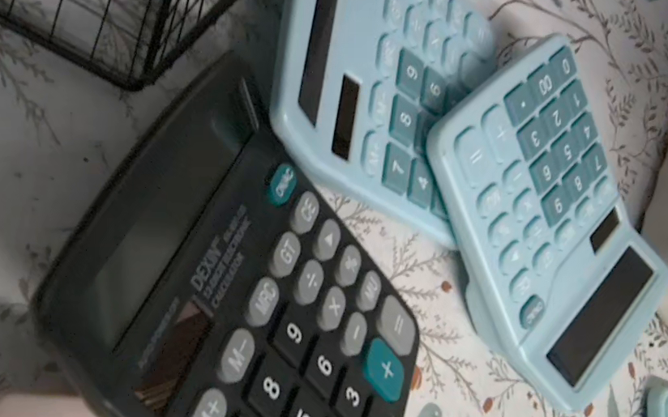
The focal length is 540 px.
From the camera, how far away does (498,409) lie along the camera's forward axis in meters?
0.297

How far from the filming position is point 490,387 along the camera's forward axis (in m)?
0.296

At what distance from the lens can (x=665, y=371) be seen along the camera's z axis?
39.7 cm

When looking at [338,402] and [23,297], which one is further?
[338,402]

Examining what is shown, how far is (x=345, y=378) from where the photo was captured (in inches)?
7.93

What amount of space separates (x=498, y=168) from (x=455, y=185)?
3.0cm

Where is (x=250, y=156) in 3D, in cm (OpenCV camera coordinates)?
(-3.1, -1.7, 19.6)

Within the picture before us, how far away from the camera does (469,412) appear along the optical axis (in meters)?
0.284

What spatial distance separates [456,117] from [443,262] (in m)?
0.070

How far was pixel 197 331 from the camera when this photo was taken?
159 millimetres

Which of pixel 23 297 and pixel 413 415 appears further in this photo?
pixel 413 415

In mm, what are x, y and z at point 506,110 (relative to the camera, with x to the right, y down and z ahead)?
(75, -41, 280)

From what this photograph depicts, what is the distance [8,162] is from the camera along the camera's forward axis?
0.553 feet

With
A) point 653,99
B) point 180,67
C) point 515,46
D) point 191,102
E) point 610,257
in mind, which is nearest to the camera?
point 191,102

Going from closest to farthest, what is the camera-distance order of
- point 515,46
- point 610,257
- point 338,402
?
point 338,402, point 610,257, point 515,46

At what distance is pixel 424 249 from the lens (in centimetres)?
28.4

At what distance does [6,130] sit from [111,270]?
0.078 metres

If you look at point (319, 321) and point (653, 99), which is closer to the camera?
point (319, 321)

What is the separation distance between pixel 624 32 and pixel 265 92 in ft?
0.966

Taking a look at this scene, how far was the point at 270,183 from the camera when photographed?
20.0 cm

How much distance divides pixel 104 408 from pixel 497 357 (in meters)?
0.226

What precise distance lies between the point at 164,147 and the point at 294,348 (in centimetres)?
7.9

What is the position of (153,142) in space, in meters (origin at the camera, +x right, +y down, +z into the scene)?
(-0.050, -0.017, 0.145)
